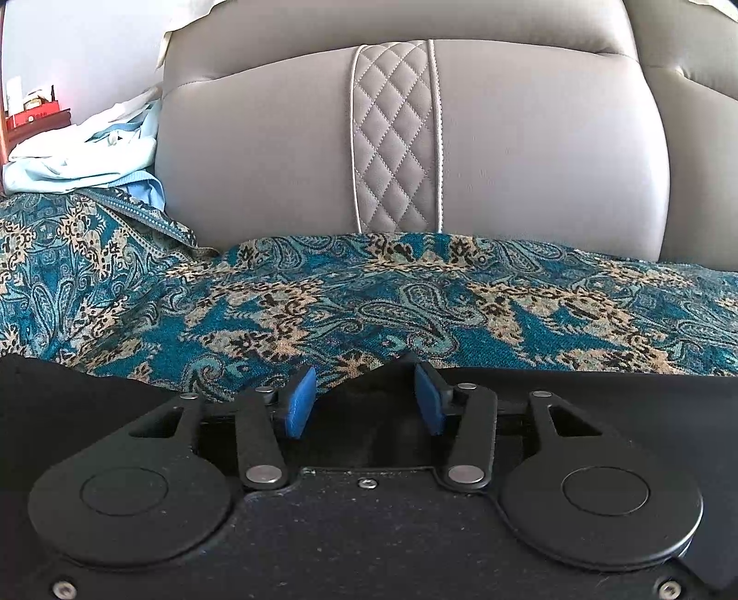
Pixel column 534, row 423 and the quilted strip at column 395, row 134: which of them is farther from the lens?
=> the quilted strip at column 395, row 134
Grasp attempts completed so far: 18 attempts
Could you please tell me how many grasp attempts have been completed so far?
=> 18 grasp attempts have been completed so far.
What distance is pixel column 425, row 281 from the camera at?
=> approx. 26.9 centimetres
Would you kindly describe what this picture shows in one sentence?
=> A black gripper with blue-padded fingers faces a teal and beige paisley fabric spread in front of a padded grey backrest, with light blue and white cloth piled on the left.
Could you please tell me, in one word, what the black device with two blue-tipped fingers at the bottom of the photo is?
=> Gripper
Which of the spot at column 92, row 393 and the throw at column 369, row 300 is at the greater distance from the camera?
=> the throw
